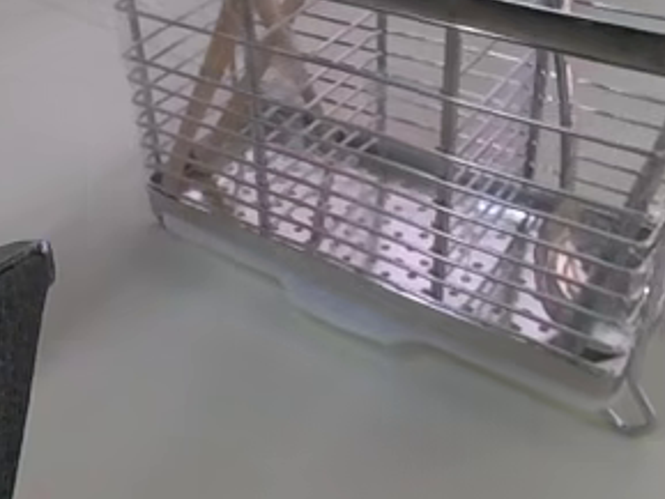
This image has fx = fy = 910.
Under 20 centimeters from the camera, pixel (475,325)? Return a boolean.
False
What is the direct line distance between pixel (169,180) and pixel (426,10)?
About 17.0 centimeters
Let me know the depth of pixel (376,320).
About 34.4 centimeters
Going by depth from the camera, is pixel (169,180) the nearer one relative to pixel (610,401)? Return a boolean.
False
From where this photo was taken, how far away is pixel (426,10)?
About 24.4 centimeters
